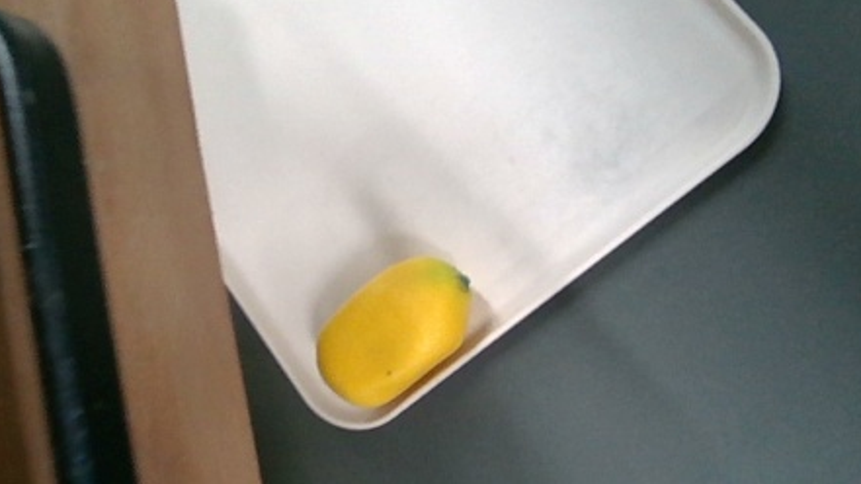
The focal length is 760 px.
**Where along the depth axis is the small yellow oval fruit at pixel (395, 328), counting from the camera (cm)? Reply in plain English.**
The small yellow oval fruit at pixel (395, 328) lies at roughly 32.9 cm from the camera.

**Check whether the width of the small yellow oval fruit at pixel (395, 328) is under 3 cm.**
No

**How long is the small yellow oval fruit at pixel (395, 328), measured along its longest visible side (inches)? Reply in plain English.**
The true length of the small yellow oval fruit at pixel (395, 328), not its pixel size, is 3.1 in.

